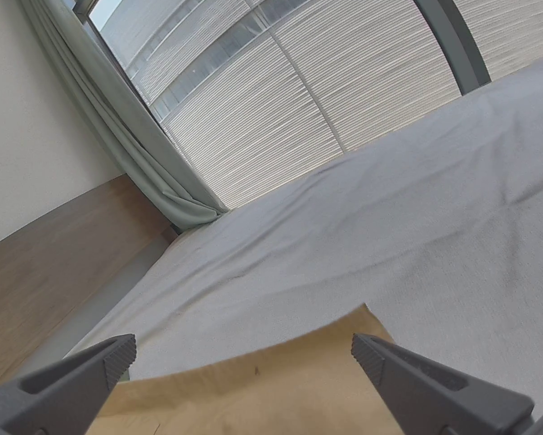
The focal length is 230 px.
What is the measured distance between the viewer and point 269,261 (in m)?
0.470

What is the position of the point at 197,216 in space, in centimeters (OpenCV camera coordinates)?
(-36.6, -0.4, 111.7)

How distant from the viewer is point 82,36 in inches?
30.53

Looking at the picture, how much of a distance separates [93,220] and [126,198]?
23.2 centimetres

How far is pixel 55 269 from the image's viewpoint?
0.653 m

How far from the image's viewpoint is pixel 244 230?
2.401 feet

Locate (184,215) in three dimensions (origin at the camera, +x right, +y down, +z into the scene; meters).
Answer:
(-0.431, -0.009, 1.106)

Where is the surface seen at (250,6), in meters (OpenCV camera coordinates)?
(-0.066, -0.953, 0.828)

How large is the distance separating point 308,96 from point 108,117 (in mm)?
963

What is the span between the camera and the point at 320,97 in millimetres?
927

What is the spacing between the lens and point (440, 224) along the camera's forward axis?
0.932 feet

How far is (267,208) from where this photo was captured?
32.37 inches

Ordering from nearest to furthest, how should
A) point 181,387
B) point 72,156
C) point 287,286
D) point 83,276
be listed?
point 181,387
point 287,286
point 83,276
point 72,156

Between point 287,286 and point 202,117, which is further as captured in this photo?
point 202,117

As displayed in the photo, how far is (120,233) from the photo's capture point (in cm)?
96.6

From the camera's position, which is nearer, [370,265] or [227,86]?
[370,265]

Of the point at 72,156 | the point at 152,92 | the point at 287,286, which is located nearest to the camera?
the point at 287,286

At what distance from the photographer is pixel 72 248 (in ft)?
2.442

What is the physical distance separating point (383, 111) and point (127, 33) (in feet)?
4.682

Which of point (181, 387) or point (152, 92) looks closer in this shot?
point (181, 387)

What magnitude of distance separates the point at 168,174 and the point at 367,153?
0.894 meters

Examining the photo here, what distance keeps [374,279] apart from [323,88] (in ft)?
2.921

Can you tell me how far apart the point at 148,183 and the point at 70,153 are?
1.489ft
